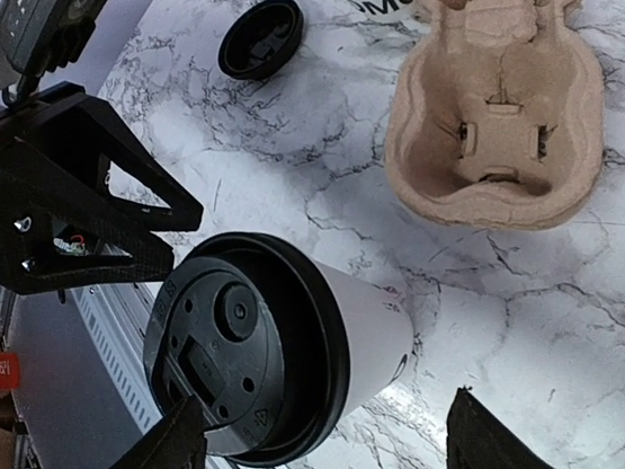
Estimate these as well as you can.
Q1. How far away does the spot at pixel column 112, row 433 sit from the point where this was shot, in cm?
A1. 37.0 cm, roughly.

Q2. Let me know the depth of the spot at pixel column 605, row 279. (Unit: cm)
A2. It's about 16.1 cm away.

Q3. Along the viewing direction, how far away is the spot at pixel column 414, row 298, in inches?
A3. The camera is 8.6 in from the spot at pixel column 414, row 298.

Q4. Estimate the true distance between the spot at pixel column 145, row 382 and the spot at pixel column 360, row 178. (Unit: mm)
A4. It's about 286 mm.

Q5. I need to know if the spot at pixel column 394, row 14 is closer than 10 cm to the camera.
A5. no

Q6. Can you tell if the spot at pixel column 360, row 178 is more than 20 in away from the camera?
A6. no

